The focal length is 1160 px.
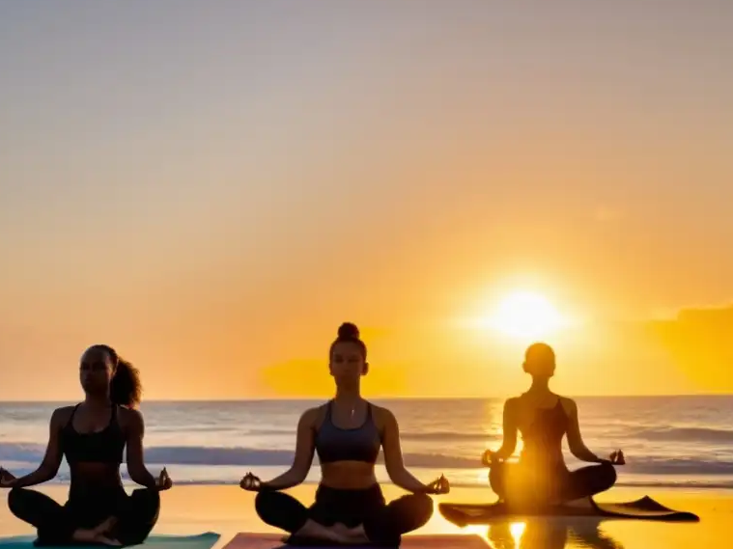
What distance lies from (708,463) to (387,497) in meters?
7.57

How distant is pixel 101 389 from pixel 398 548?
239cm

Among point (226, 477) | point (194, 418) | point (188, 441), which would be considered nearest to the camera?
point (226, 477)

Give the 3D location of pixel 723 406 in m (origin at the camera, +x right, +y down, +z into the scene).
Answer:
(15.68, 5.81, 51.68)

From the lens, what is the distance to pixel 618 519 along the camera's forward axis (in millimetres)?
10315

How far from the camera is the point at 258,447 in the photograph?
3235 cm

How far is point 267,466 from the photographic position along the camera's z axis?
20.2 meters

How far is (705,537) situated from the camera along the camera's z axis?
9.05 metres

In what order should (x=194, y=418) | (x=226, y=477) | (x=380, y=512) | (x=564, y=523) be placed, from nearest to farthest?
(x=380, y=512), (x=564, y=523), (x=226, y=477), (x=194, y=418)

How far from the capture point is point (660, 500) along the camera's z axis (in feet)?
41.1

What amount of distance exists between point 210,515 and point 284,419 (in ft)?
125

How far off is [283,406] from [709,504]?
154ft

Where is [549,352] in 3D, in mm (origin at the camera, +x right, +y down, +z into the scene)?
(1664, 714, 10684)

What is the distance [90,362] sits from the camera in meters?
8.19

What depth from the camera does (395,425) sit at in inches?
331

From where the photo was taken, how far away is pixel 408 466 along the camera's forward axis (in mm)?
19387

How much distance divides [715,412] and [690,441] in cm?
1555

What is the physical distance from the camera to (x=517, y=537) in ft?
29.2

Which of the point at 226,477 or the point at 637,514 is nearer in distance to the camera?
the point at 637,514

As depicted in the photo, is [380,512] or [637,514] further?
[637,514]

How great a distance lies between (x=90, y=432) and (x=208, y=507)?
361 centimetres

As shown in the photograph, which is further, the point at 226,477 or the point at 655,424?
the point at 655,424

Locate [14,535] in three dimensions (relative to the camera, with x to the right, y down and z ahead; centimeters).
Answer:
(-278, 206, 914)
